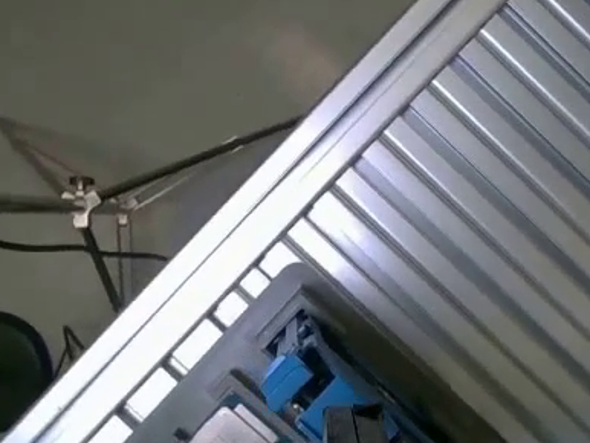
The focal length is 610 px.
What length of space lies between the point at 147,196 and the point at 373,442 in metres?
1.10

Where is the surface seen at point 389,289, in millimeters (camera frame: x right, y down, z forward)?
(55, 40, 350)

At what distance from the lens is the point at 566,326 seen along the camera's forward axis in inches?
13.61

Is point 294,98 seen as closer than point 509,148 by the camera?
No

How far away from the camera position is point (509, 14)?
35.7 centimetres

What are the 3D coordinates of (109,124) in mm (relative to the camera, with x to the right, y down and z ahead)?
(-367, -191, 1211)

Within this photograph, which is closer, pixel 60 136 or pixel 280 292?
pixel 280 292

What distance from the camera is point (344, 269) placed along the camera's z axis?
1.152 ft

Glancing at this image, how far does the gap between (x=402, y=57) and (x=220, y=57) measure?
90.6 centimetres

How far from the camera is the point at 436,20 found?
1.180ft

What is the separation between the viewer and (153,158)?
3.952 ft

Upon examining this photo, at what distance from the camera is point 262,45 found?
3.966 ft

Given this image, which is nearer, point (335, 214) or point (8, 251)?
point (335, 214)

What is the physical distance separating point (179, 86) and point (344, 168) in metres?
0.92

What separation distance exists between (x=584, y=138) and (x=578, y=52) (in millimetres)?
50

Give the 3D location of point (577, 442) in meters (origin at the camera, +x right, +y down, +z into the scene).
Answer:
(0.165, 0.129, 0.344)

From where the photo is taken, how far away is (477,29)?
1.172ft

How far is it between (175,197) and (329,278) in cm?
87.6

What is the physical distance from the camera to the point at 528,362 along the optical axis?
34.6 cm

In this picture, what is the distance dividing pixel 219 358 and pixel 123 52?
1012 millimetres

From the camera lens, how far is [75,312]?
47.17 inches
